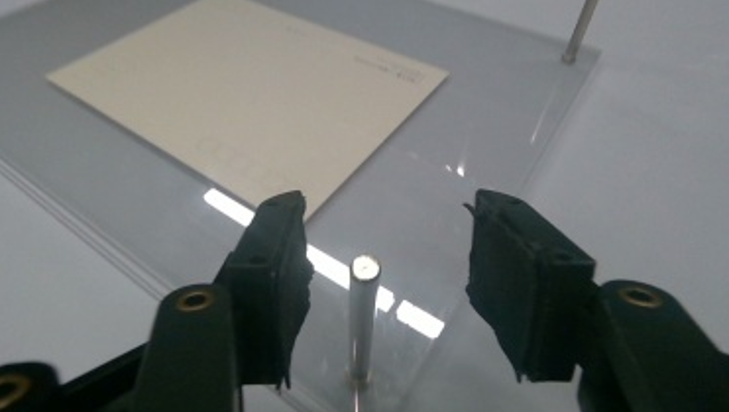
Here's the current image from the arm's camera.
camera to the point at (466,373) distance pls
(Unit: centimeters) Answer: approx. 14.1 centimeters
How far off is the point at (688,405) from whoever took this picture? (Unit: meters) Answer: approx. 0.049 meters
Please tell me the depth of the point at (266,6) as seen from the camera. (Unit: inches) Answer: approx. 11.4 inches
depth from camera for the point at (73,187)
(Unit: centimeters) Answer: approx. 18.5 centimeters
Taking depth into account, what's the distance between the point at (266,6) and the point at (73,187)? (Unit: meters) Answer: approx. 0.177 meters
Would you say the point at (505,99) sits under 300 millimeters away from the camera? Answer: yes
